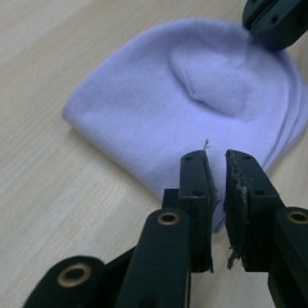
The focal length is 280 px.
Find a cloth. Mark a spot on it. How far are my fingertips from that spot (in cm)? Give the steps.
Where the fingertips would meet: pixel (217, 172), depth ~ 11.4 cm
Cloth: pixel (204, 96), depth ~ 12.3 cm
Forward = object depth - fingertip depth = 12.3 - 11.4 = 0.9 cm
Right of the fingertips ~ -0.5 cm
Down from the fingertips ~ -3.3 cm
Distance = sqrt(forward**2 + right**2 + down**2) = sqrt(0.9**2 + (-0.5)**2 + (-3.3)**2) = 3.5 cm
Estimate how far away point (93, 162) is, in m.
0.127
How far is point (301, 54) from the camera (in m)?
0.185
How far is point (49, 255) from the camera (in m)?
0.106
